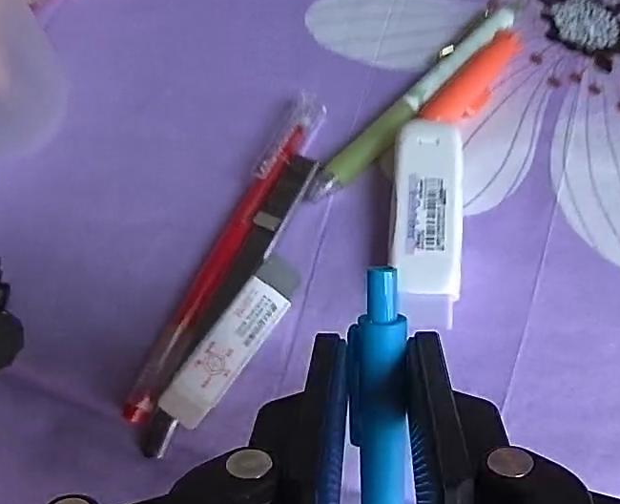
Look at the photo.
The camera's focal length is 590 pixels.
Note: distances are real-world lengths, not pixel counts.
Prompt: What distance is there between the spot at pixel column 119, row 45 and the spot at pixel column 506, row 403? Tell me briefly.
Response: Straight line: 25.3 centimeters.

Prompt: Please report the distance between the lens and the spot at pixel column 119, row 45. Tell me briefly.
Response: 28.8 centimeters, roughly.

Prompt: Work out how far the spot at pixel column 250, row 368 is from the camera's viewpoint. Tell me briefly.
Response: About 20.1 centimeters.

Prompt: Relative to the spot at pixel column 506, row 403, how far back does the spot at pixel column 102, row 370 sit? Tell me briefly.
Response: Close to 3.0 centimeters.

Prompt: Measured from the camera, is the spot at pixel column 305, row 94 farther than the spot at pixel column 397, row 154?
Response: Yes.

Prompt: Give me the range from the camera to the spot at pixel column 207, row 354. Tell me briefly.
Response: The depth is 19.1 centimeters.

